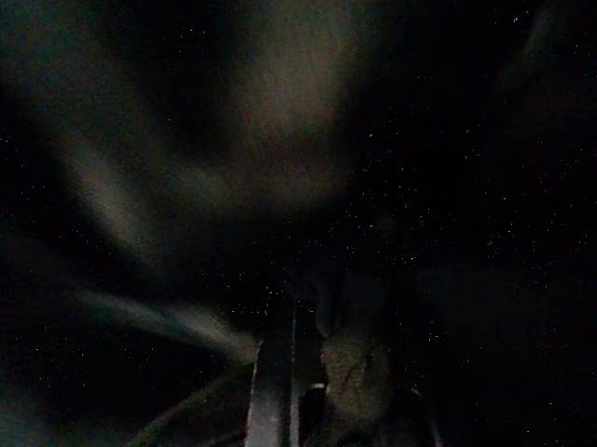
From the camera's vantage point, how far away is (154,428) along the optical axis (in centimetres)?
7.3

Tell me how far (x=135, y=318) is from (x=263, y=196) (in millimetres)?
49

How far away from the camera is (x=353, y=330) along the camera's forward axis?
72 millimetres

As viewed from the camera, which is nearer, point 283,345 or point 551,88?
point 283,345

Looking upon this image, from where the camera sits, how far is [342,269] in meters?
0.079

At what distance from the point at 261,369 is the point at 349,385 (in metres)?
0.016

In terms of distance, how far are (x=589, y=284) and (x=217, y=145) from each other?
0.090 metres

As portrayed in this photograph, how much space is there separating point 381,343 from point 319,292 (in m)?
0.016

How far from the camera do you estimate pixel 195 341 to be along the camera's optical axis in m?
0.098

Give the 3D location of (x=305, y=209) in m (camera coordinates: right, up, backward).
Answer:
(0.001, 0.002, -0.082)

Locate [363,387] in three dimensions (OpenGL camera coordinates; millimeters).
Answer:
(11, -29, -65)

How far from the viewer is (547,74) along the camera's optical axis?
92 mm

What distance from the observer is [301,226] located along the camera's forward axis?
0.274 ft

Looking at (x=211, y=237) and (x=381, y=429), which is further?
(x=211, y=237)

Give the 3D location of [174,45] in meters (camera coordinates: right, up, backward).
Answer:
(-0.023, 0.032, -0.069)

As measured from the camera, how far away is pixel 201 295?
0.094 meters

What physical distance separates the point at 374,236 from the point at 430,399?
0.115ft

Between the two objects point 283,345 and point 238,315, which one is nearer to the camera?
point 283,345

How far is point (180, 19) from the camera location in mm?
68

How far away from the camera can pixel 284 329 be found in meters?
0.068
